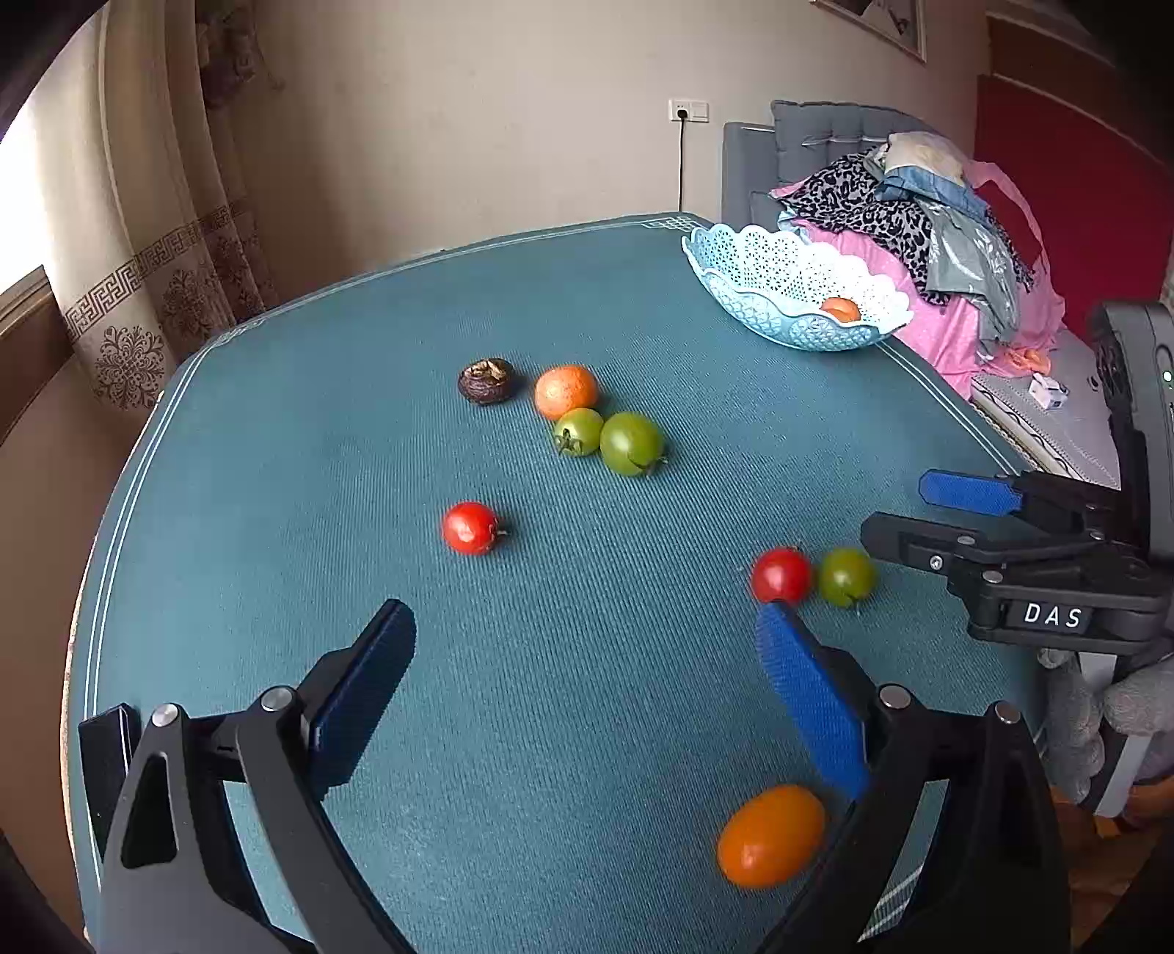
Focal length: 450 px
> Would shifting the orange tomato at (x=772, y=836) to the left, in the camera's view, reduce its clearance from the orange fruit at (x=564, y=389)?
yes
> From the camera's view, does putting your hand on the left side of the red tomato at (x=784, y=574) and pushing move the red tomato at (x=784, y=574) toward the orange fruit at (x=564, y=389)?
no
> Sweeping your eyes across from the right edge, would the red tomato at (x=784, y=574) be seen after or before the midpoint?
before
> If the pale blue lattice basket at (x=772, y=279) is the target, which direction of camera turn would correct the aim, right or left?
right
